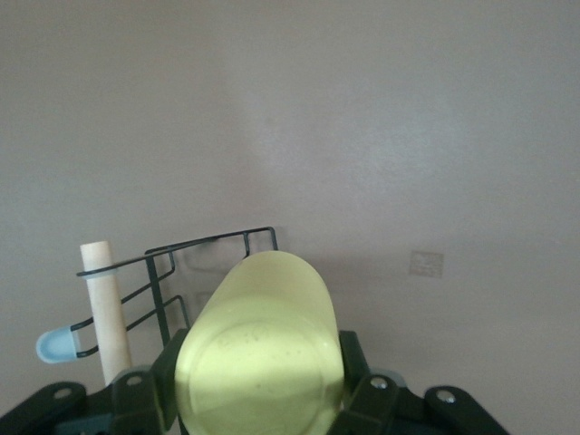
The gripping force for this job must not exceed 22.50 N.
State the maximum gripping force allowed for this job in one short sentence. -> The maximum gripping force allowed is 22.50 N.
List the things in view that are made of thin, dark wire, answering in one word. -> Rack
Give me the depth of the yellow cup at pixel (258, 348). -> Its depth is about 113 millimeters.
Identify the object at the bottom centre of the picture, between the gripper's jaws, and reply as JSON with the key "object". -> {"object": "cup"}
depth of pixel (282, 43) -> Roughly 332 millimeters.
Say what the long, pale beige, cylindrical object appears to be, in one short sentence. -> It appears to be a wooden rod.
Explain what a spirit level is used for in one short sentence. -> A spirit level is used to check whether a surface is horizontal or vertical.
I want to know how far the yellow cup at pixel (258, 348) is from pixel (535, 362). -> My estimate is 320 millimeters.
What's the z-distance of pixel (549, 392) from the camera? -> Roughly 314 millimeters from the viewpoint.
